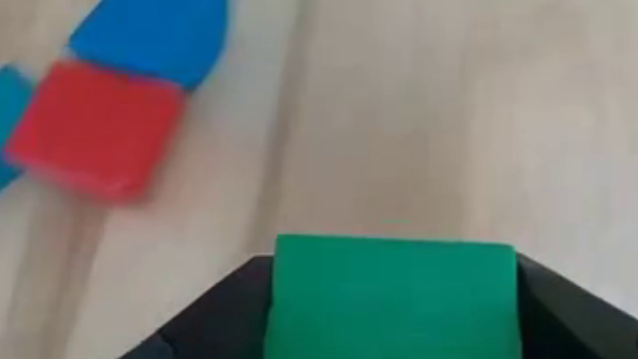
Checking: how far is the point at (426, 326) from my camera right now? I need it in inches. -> ~3.6 in.
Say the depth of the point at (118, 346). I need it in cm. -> ~14.7 cm.
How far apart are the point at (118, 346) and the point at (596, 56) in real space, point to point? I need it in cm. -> ~14.1 cm.
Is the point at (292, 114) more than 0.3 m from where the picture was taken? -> Nope.
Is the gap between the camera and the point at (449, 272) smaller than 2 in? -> Nope.
